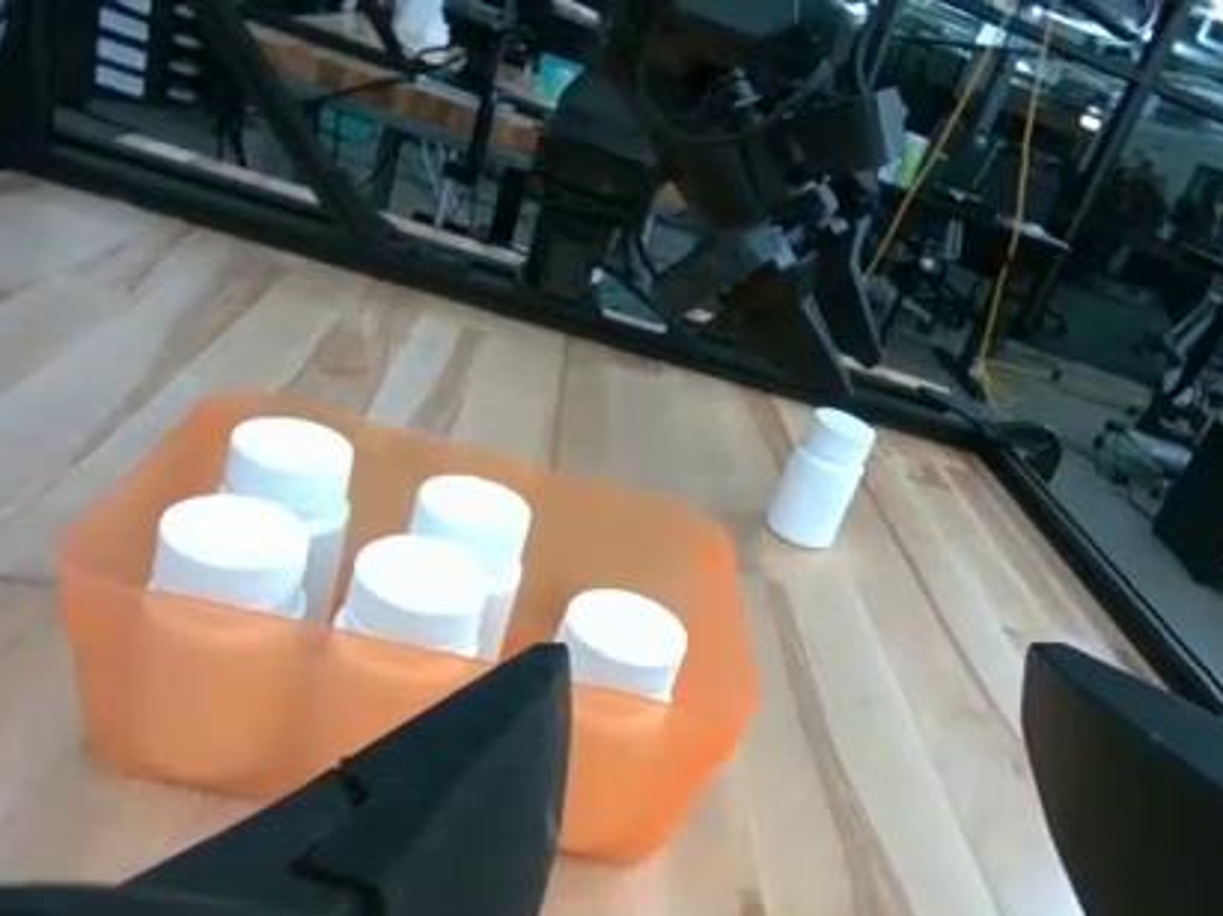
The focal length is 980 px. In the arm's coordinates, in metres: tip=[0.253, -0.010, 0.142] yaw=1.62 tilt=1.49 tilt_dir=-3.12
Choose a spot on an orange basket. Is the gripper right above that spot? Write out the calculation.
Orange basket: pixel (236, 697)
Spot straight below the gripper: below the picture
Gap right in the picture ≈ -0.106 m
Gap up in the picture ≈ 0.111 m
Picture right, in the arm's axes = (cos(yaw), sin(yaw)) = (cos(1.62), sin(1.62)) = (-0.049, 0.999)
Picture up, in the arm's axes = (-sin(yaw), cos(yaw)) = (-0.999, -0.049)
Move = gap right × picture right + gap up × picture up = -0.106 × (-0.049, 0.999) + 0.111 × (-0.999, -0.049) = (-0.106, -0.111) m
Goal = tip + move = (0.253, -0.010) + (-0.106, -0.111) = (0.147, -0.121) m
Distance to move = √((-0.106)² + (-0.111)²) = 0.153 m
Lined up (within 0.02 m)? 0.153 ≥ 0.02, so no
